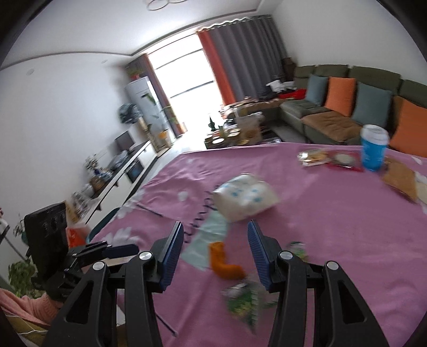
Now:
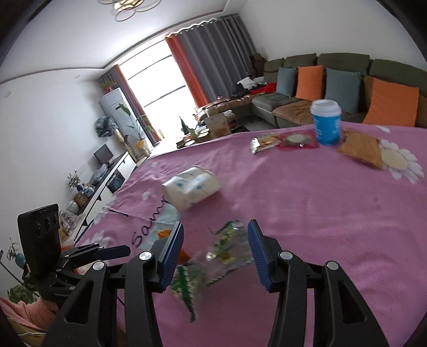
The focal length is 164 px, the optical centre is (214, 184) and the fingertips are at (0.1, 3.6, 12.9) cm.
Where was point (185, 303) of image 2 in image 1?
[248, 325]
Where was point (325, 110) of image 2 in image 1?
[376, 137]
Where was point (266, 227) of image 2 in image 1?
[322, 250]
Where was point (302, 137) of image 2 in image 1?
[349, 158]
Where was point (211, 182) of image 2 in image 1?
[268, 195]
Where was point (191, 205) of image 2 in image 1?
[245, 217]
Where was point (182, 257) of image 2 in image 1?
[237, 274]
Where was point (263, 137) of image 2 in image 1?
[313, 152]
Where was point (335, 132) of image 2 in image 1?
[380, 159]
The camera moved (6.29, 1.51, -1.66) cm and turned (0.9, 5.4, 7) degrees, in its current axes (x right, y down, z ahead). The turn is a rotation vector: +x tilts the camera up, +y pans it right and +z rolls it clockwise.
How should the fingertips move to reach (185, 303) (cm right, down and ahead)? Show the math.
In image 1: (248, 325)
Lens distortion: too large to triangulate
Estimated depth ≈ 12.1 cm
Right of the camera ≈ -2.7 cm
Down from the camera ≈ 10.9 cm
Offset = (right, down, depth) − fingertips = (-2.7, 10.9, 12.1) − (0.1, 3.6, 12.9) = (-2.8, 7.3, -0.8) cm
Between the fingers? no
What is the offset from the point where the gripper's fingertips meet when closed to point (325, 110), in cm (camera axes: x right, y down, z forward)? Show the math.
In image 1: (376, 137)
Lens distortion: too large to triangulate
Estimated depth ≈ 20.8 cm
Right of the camera ≈ 18.8 cm
Down from the camera ≈ -12.5 cm
Offset = (right, down, depth) − fingertips = (18.8, -12.5, 20.8) − (0.1, 3.6, 12.9) = (18.7, -16.1, 7.9) cm
Between the fingers? no
